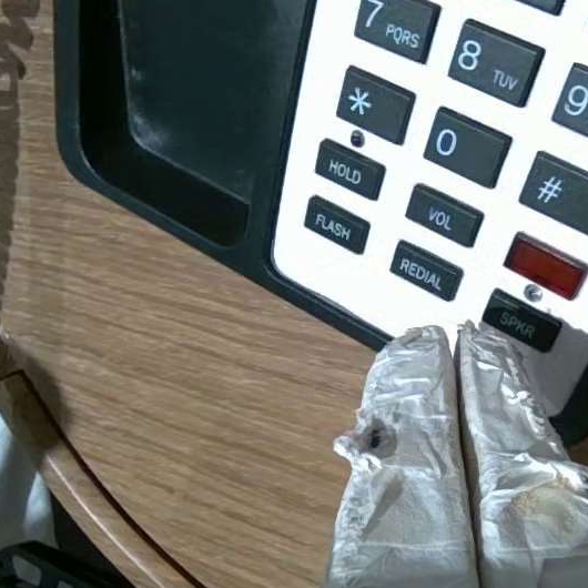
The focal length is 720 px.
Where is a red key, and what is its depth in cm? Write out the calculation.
Position in the image: (556, 272)
Edge pixels: (511, 250), (580, 284)
Apparent size = sqrt((580 - 511)^2 + (284 - 250)^2) = 77 px
True size ≈ 1.4 cm
Depth = focal length * true size / apparent size = 720 * 1.4 / 77 = 13.1 cm
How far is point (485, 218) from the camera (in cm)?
13.0
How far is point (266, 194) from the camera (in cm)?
15.0
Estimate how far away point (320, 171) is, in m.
0.141
